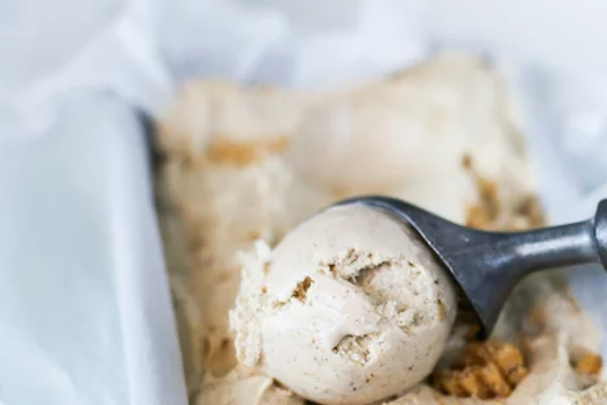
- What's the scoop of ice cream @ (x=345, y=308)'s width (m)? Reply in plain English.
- To grasp the scoop of ice cream @ (x=345, y=308), the gripper must open about 0.053 m.
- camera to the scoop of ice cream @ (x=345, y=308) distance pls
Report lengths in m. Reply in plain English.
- Looking through the camera, the scoop of ice cream @ (x=345, y=308) is about 0.410 m away.
